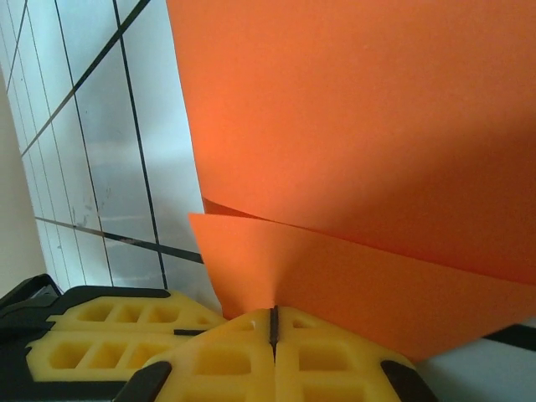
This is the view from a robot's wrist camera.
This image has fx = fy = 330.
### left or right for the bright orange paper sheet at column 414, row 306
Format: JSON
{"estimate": "right"}

